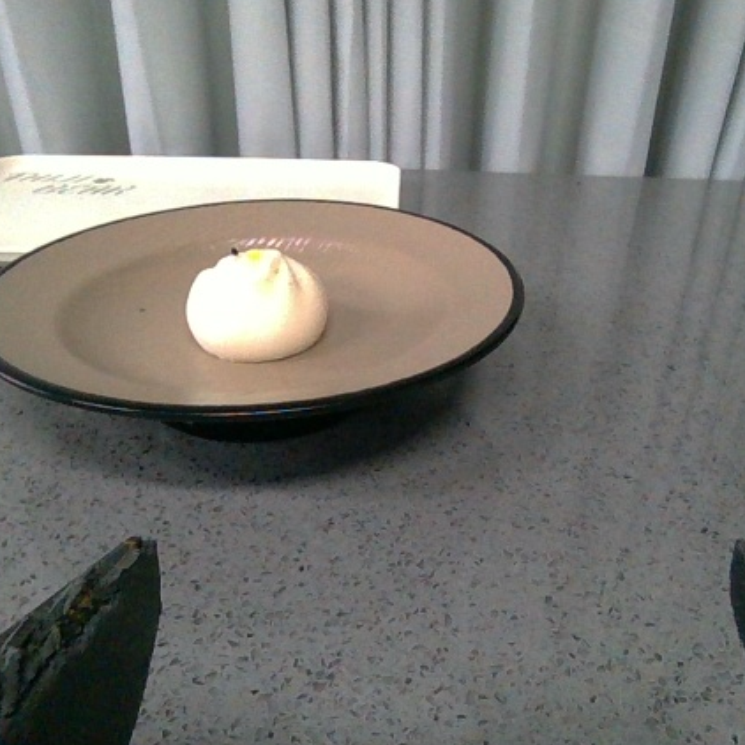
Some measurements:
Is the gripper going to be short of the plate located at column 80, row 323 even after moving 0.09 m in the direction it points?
Yes.
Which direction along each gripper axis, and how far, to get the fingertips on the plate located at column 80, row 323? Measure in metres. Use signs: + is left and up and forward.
[+0.135, -0.052, +0.202]
